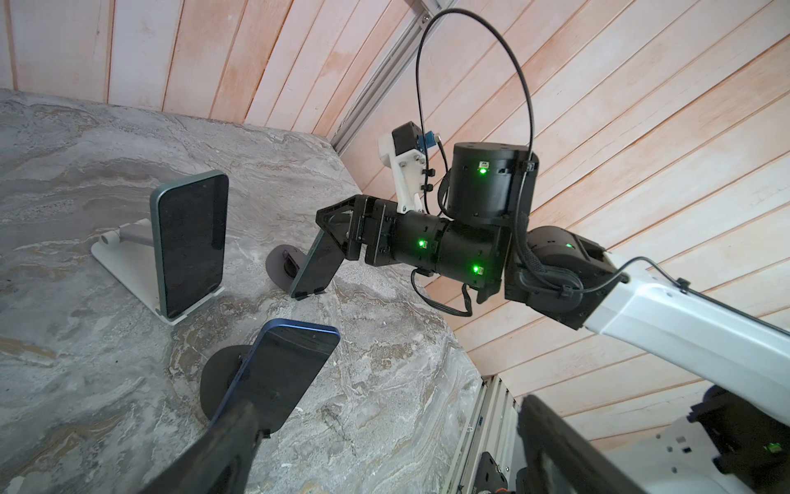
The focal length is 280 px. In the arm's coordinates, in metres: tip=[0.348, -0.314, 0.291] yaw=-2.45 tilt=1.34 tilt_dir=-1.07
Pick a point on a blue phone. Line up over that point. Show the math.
Blue phone: at (292, 348)
Spot straight below the gripper: below the picture
Offset right in the picture: about 0.014 m
Offset up in the picture: about 0.089 m
Picture right, in the arm's axes = (cos(yaw), sin(yaw)) = (cos(-2.45), sin(-2.45)) = (-0.770, -0.638)
Picture up, in the arm's axes = (-sin(yaw), cos(yaw)) = (0.638, -0.770)
Move = offset right * picture right + offset up * picture up = 0.014 * (-0.770, -0.638) + 0.089 * (0.638, -0.770) = (0.046, -0.077) m
Goal = tip + move = (0.348, -0.314) + (0.046, -0.077) = (0.394, -0.391) m
Distance to move = sqrt(0.046^2 + (-0.077)^2) = 0.090 m
Lined up before moving (within 0.02 m)? 0.090 >= 0.02, so no
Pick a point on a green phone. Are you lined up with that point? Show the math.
Green phone: at (187, 201)
Spot straight below the gripper: below the picture
Offset right in the picture: about -0.109 m
Offset up in the picture: about 0.171 m
Picture right, in the arm's axes = (cos(yaw), sin(yaw)) = (cos(-2.45), sin(-2.45)) = (-0.770, -0.638)
Picture up, in the arm's axes = (-sin(yaw), cos(yaw)) = (0.638, -0.770)
Move = offset right * picture right + offset up * picture up = -0.109 * (-0.770, -0.638) + 0.171 * (0.638, -0.770) = (0.193, -0.062) m
Goal = tip + move = (0.348, -0.314) + (0.193, -0.062) = (0.541, -0.376) m
Distance to move = sqrt(0.193^2 + (-0.062)^2) = 0.203 m
Lined up (within 0.02 m)? 0.203 >= 0.02, so no
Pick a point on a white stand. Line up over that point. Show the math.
White stand: at (127, 258)
Spot straight below the gripper: below the picture
Offset right in the picture: about -0.146 m
Offset up in the picture: about 0.186 m
Picture right, in the arm's axes = (cos(yaw), sin(yaw)) = (cos(-2.45), sin(-2.45)) = (-0.770, -0.638)
Picture up, in the arm's axes = (-sin(yaw), cos(yaw)) = (0.638, -0.770)
Move = offset right * picture right + offset up * picture up = -0.146 * (-0.770, -0.638) + 0.186 * (0.638, -0.770) = (0.231, -0.050) m
Goal = tip + move = (0.348, -0.314) + (0.231, -0.050) = (0.579, -0.364) m
Distance to move = sqrt(0.231^2 + (-0.050)^2) = 0.236 m
Lined up before moving (within 0.02 m)? 0.236 >= 0.02, so no
